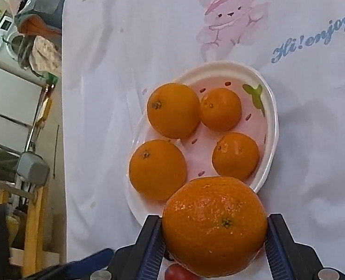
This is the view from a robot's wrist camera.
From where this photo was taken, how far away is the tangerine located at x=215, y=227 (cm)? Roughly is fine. 10 cm
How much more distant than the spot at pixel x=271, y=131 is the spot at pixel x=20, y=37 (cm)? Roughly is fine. 230 cm
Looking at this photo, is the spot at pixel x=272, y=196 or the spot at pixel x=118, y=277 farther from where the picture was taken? the spot at pixel x=272, y=196
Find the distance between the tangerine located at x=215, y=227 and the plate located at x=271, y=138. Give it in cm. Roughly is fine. 15 cm
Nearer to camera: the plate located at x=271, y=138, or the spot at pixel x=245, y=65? the plate located at x=271, y=138
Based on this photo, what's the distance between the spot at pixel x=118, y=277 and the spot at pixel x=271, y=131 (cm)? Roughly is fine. 19 cm
